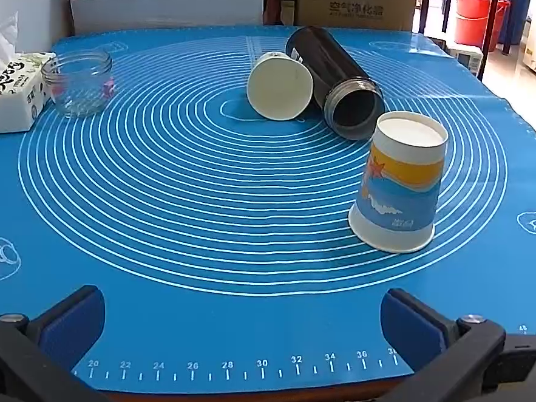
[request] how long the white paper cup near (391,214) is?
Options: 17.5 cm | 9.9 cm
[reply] 9.9 cm
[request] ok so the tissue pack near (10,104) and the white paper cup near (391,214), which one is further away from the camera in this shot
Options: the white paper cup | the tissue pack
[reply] the tissue pack
